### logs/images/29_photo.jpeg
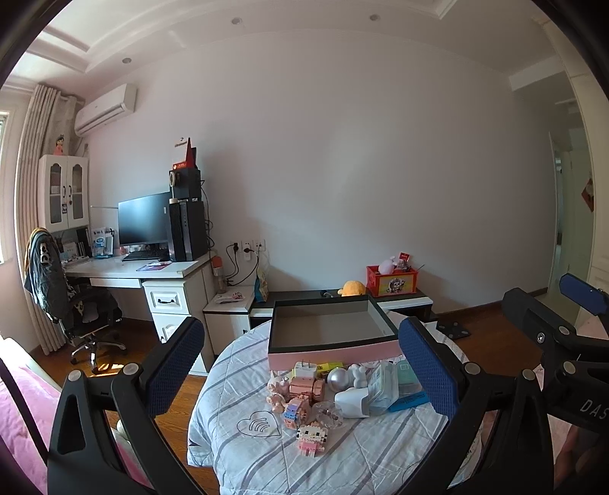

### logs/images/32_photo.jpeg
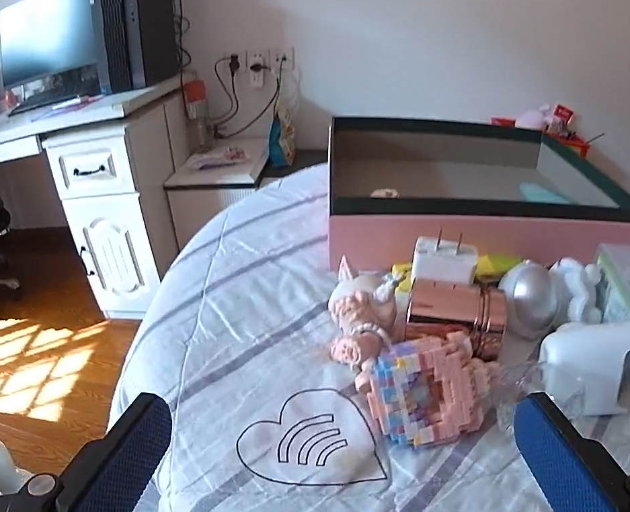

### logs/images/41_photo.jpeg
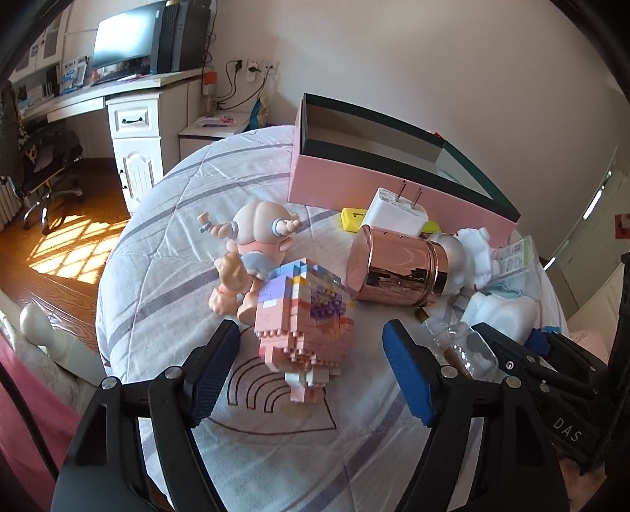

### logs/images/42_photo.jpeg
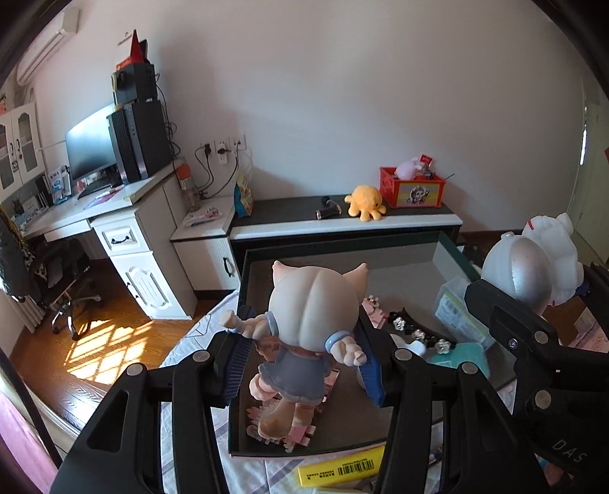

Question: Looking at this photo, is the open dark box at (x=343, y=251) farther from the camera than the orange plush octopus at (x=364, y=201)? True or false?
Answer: False.

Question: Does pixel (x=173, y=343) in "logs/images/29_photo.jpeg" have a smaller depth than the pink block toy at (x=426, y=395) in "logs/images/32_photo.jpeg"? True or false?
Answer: True.

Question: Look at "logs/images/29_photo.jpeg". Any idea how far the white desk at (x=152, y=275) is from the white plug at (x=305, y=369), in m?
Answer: 1.13

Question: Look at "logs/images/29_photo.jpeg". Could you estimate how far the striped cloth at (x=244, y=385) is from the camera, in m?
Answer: 0.39

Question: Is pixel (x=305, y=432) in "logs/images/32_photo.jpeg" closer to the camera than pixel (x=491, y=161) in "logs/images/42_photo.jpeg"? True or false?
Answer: True.

